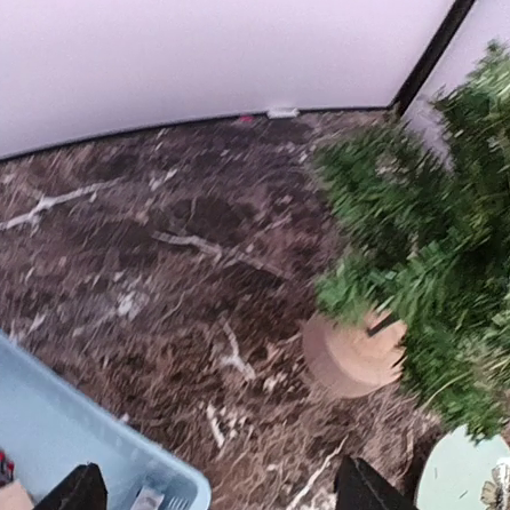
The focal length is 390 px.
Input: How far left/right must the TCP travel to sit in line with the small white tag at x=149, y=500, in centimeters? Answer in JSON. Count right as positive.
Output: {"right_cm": -5.4}
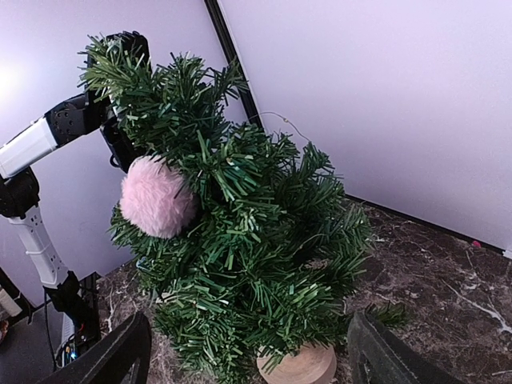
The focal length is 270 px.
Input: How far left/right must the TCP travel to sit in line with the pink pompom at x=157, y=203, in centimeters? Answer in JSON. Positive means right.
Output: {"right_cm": -5.8}
